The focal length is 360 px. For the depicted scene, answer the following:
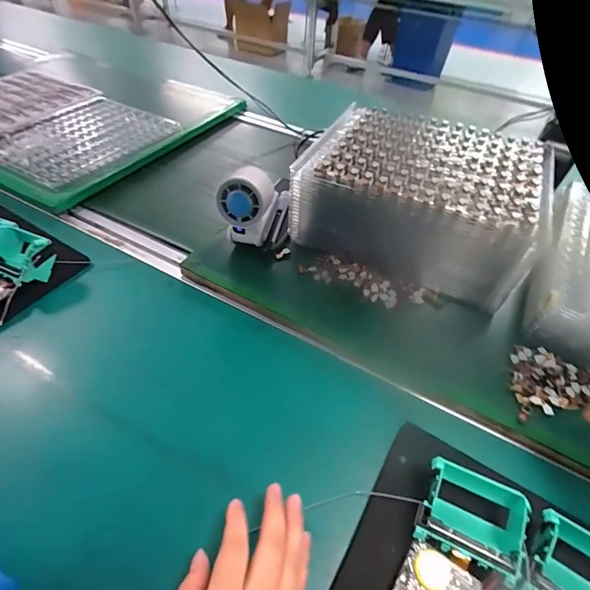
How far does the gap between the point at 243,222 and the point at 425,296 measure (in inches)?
9.66

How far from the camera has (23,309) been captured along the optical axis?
42.3cm

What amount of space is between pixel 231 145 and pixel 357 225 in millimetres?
467

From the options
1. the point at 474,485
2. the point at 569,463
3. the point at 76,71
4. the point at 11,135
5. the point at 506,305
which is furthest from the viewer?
the point at 76,71

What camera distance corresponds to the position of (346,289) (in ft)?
1.494

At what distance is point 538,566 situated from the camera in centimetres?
25.8

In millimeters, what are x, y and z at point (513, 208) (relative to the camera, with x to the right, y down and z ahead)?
(235, -93, 388)

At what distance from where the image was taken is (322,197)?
1.475 feet

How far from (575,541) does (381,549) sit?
0.479ft

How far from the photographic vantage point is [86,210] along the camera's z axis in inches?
22.60

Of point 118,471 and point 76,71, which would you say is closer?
point 118,471

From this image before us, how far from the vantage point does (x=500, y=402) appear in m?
0.363

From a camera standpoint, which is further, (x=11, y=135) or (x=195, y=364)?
(x=11, y=135)

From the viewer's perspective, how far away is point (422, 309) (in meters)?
0.440

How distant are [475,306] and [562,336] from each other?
94 millimetres

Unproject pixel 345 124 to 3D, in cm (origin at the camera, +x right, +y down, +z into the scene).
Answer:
(7.4, -24.8, 52.4)

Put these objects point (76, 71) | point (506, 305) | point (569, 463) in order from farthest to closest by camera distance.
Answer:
point (76, 71) > point (506, 305) > point (569, 463)

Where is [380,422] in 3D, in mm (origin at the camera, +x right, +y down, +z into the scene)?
(87, 129, 368)

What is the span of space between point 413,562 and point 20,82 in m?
1.232

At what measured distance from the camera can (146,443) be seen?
1.215 ft

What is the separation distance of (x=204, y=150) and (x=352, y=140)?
39.0 cm

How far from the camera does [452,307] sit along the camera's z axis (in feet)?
1.469

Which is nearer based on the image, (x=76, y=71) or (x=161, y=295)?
(x=161, y=295)
